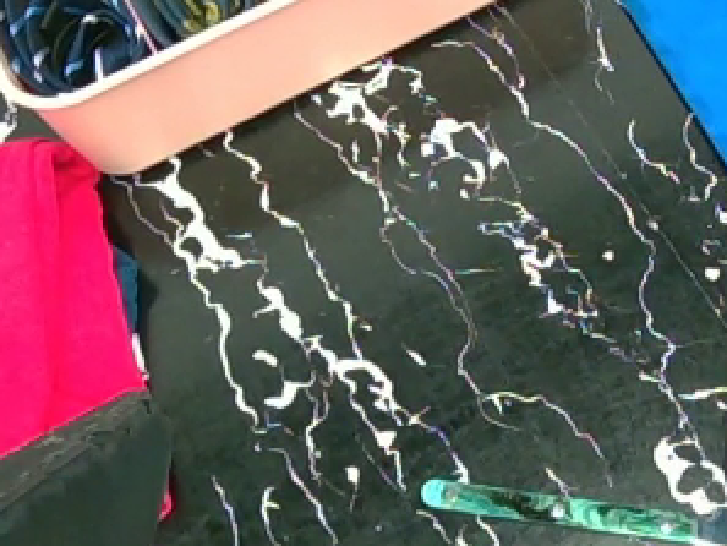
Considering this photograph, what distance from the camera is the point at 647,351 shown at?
0.421 metres

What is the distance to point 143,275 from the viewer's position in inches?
18.32

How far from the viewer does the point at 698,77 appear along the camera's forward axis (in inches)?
18.50

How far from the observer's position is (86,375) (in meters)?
0.430

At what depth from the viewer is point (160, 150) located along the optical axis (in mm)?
474

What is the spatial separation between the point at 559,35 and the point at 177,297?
0.233 metres

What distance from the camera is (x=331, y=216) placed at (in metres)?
0.466

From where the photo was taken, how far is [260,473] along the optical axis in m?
0.422

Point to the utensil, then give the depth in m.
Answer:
(571,512), 0.394 m

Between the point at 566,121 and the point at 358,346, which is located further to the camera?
the point at 566,121

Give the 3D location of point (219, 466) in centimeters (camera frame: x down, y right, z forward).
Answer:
(8.5, -6.2, 42.6)

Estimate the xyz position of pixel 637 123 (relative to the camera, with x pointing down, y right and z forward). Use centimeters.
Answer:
(-7.4, 13.7, 46.5)

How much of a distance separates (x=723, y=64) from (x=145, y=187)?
29.6 cm

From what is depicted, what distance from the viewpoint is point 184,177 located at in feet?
1.586

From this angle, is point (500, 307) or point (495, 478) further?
point (500, 307)

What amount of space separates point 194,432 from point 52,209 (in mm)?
118

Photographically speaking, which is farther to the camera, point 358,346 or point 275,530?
point 358,346

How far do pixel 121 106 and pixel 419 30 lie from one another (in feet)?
0.506
